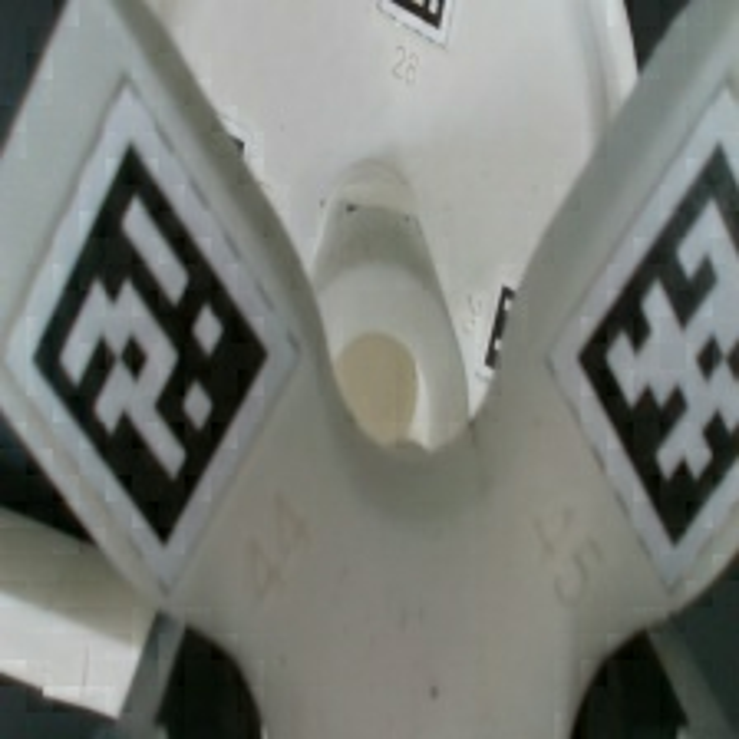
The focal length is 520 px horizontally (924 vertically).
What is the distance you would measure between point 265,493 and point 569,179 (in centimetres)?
16.8

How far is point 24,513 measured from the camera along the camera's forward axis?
0.220 m

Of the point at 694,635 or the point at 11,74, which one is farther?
the point at 694,635

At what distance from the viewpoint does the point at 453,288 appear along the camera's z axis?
0.206 m

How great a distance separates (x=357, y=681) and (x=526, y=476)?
2.7 cm

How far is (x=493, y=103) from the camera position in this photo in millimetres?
194

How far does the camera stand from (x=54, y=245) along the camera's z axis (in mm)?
56

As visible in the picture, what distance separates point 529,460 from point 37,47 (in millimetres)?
202

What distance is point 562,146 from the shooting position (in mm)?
197

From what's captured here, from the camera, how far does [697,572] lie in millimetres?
66

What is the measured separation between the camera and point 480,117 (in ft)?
0.638

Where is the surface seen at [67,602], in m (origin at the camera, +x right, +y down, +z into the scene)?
(-0.119, 0.052, 0.203)

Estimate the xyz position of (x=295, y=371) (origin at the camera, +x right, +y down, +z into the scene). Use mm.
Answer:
(-9, 1, 61)

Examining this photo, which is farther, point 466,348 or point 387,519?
point 466,348

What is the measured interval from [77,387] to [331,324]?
58mm

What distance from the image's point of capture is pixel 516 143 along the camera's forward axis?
196 mm

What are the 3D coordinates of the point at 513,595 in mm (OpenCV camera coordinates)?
(18, 17, 68)

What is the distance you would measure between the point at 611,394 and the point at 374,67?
0.147 meters

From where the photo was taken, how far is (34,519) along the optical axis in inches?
8.68

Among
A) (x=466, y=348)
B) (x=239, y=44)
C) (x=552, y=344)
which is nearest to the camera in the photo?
(x=552, y=344)

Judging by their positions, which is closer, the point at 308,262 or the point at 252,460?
the point at 252,460

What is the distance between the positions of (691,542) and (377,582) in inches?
1.55

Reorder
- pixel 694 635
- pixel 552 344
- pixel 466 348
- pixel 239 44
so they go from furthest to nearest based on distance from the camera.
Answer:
pixel 694 635
pixel 466 348
pixel 239 44
pixel 552 344
